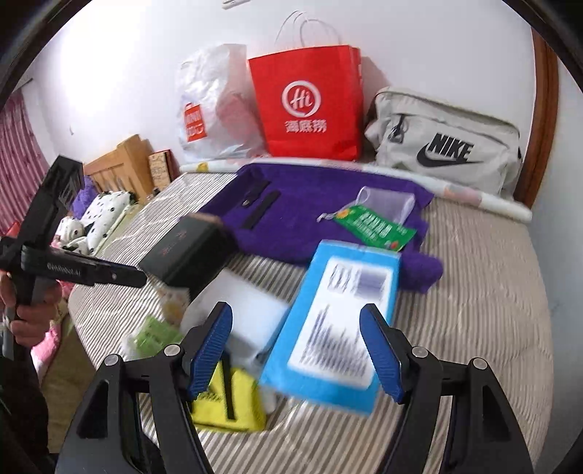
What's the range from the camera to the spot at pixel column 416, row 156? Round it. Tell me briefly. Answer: I'd estimate 36cm.
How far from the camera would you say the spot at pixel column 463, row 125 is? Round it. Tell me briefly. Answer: 29cm, roughly.
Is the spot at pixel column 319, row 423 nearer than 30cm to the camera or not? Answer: Yes
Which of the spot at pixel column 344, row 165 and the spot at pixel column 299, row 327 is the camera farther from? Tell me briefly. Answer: The spot at pixel column 344, row 165 is further away.
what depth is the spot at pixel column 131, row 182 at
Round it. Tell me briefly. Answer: I'd estimate 94cm.
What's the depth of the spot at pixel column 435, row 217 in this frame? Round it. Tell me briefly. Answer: Close to 33cm.
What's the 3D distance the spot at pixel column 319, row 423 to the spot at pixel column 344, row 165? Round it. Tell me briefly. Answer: Around 41cm, point to point.
